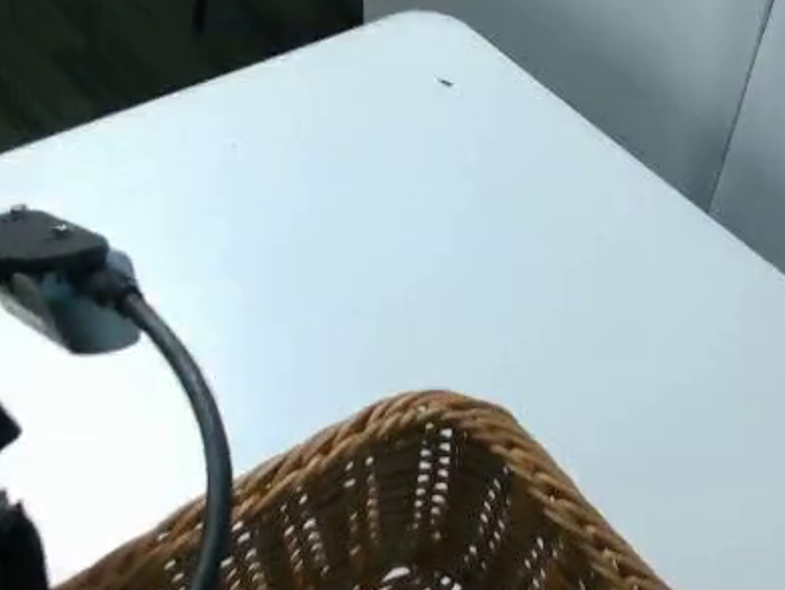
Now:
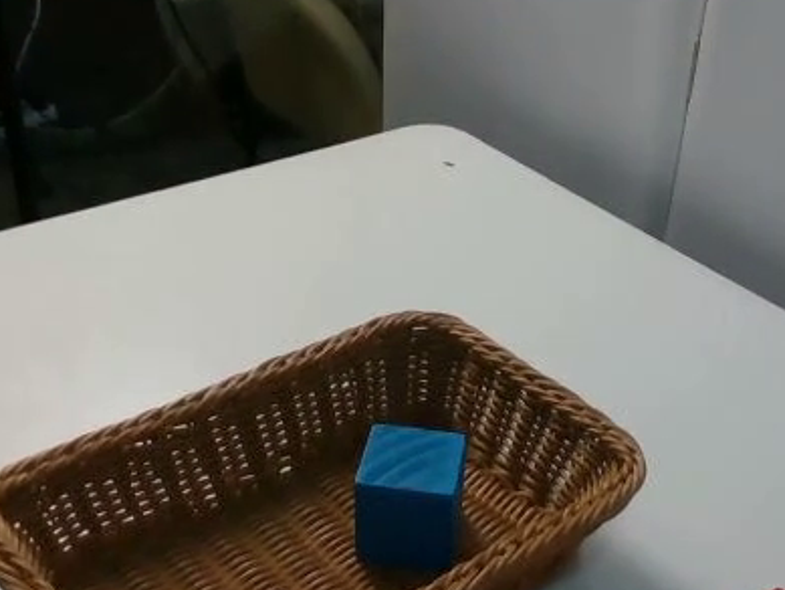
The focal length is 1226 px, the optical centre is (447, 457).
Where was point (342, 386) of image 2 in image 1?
[303, 528]
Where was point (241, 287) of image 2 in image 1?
[176, 303]
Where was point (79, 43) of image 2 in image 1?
out of view
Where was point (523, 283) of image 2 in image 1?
[538, 294]
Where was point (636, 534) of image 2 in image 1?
out of view
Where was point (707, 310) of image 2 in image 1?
[770, 339]
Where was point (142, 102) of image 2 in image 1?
out of view
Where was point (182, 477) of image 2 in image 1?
out of view
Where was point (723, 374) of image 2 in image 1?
out of view
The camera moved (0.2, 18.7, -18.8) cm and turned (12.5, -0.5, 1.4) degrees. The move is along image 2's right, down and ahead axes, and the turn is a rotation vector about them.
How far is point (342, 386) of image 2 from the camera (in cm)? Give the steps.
Match in image 1: (303, 528)
Lens distortion: small
With the camera's turn undone = (303, 528) rotated by (-12.5, 0.5, -1.4) degrees = (314, 808)
Shift in y = 808 - 386 = 422 px
Pixels from centre = 808 - 457 = 351 px
Depth = (focal length * move down - pixels from centre * move ahead) / shift = (1226 * 18.7 - 351 * (-18.8)) / 422 = (22926.2 - (-6598.8)) / 422 = 29525 / 422 = 70.0 cm
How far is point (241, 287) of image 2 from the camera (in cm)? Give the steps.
Match in image 1: (176, 303)
Lens distortion: small
With the camera's turn undone = (176, 303) rotated by (-12.5, 0.5, -1.4) degrees = (188, 578)
Shift in y = 578 - 287 = 291 px
Pixels from centre = 578 - 457 = 121 px
Depth = (focal length * move down - pixels from centre * move ahead) / shift = (1226 * 18.7 - 121 * (-18.8)) / 291 = (22926.2 - (-2274.8)) / 291 = 25201 / 291 = 86.6 cm
